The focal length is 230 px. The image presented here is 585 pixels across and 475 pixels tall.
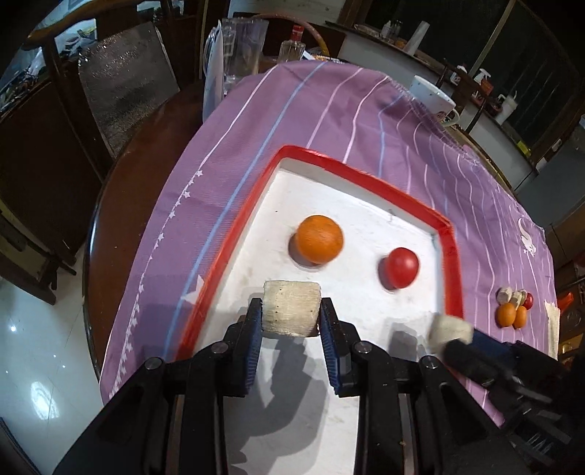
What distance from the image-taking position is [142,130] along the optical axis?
24.8cm

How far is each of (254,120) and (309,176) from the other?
0.09 metres

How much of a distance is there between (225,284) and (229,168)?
10.6 centimetres

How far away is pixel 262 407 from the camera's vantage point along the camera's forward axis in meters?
0.12

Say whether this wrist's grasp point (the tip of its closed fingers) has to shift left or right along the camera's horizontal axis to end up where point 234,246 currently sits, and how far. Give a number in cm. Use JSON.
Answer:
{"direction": "left", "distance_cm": 3.9}

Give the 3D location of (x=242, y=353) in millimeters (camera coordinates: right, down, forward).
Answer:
(-18, 40, 76)

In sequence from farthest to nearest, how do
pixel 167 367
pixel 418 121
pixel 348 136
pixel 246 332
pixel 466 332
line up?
1. pixel 418 121
2. pixel 348 136
3. pixel 466 332
4. pixel 246 332
5. pixel 167 367

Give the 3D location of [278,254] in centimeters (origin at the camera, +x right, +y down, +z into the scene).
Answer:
(-1.0, 0.7, 17.2)

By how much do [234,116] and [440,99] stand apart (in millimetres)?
368

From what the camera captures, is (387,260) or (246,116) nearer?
(387,260)

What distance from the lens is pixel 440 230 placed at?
0.21 meters

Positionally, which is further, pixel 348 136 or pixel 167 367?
pixel 348 136

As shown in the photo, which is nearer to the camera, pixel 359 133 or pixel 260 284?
pixel 260 284

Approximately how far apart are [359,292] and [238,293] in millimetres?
94

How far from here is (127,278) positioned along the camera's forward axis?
0.16 metres

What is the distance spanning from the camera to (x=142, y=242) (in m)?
0.16

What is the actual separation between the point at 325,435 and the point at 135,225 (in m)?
0.25

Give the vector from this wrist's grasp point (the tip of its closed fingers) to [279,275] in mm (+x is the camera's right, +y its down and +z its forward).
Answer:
(-9, -13, 34)

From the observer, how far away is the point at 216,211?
177mm

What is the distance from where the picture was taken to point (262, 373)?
0.427 feet

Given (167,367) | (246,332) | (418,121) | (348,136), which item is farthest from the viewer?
(418,121)

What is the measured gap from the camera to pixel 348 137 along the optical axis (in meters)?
0.23

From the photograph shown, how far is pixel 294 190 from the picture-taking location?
0.670 feet

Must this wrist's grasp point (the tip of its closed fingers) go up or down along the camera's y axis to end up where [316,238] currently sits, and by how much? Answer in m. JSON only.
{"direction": "up", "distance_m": 0.040}

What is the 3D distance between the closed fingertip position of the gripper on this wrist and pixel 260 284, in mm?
36

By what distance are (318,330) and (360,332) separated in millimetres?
64

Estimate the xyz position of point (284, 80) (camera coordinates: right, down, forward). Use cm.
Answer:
(-0.9, -19.6, 21.4)
